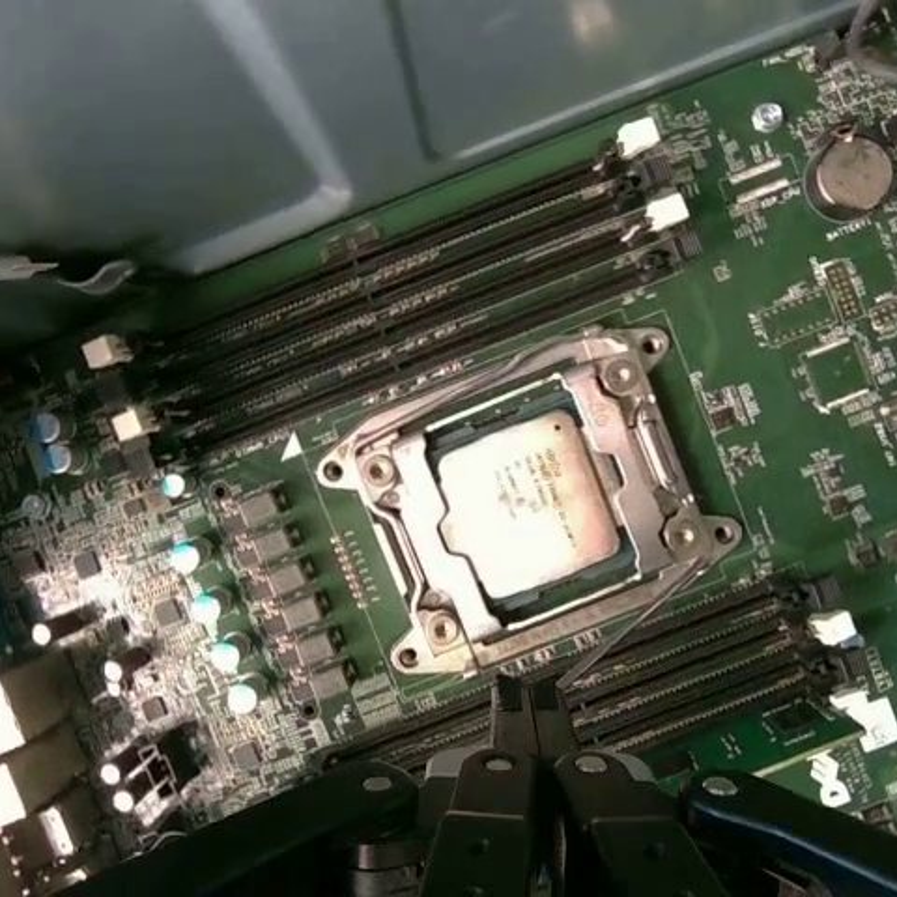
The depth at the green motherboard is 20.7 cm.
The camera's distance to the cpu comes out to 20.0 cm.
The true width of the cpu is 4.5 cm.
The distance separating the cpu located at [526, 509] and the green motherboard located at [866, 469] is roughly 9.7 cm.
